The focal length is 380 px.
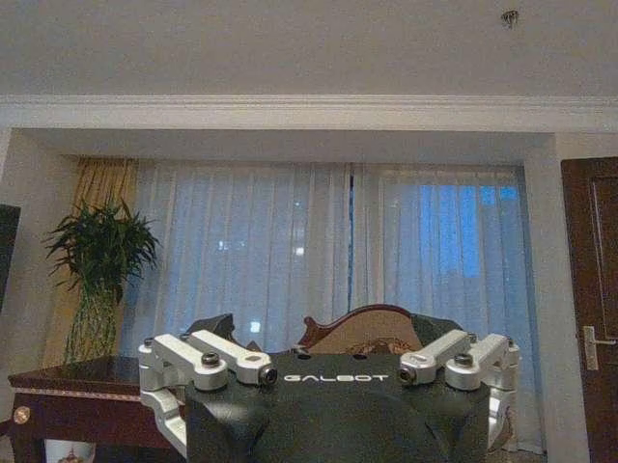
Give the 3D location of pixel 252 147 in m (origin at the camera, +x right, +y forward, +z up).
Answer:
(-0.423, 3.071, 0.703)

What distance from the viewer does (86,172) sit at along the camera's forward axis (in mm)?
3573

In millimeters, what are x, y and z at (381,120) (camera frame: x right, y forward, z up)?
(535, 2615, 787)

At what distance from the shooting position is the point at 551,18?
6.092ft

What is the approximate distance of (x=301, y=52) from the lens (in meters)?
2.224

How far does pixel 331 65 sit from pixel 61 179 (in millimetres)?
2649

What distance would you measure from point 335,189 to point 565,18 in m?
2.039

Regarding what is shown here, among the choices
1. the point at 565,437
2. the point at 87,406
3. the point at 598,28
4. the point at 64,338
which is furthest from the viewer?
the point at 64,338

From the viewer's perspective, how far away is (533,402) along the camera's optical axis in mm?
2968

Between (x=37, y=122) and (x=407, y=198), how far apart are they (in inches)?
122.29

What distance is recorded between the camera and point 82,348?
2677 millimetres

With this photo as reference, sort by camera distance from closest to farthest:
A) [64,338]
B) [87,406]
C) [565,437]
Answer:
1. [87,406]
2. [565,437]
3. [64,338]

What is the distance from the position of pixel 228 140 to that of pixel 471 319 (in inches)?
98.24

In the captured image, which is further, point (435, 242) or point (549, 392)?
point (435, 242)

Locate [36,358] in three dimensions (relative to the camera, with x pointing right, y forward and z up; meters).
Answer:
(-2.271, 3.163, -1.060)

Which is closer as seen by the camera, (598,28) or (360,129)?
(598,28)

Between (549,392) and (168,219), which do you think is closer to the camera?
(549,392)

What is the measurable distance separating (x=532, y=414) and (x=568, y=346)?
989mm

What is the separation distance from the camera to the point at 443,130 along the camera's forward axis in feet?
8.415

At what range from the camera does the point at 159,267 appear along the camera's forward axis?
3.470 meters

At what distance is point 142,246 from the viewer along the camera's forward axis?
2.804 meters

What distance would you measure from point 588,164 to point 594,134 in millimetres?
336

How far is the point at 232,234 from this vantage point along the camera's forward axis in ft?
11.498
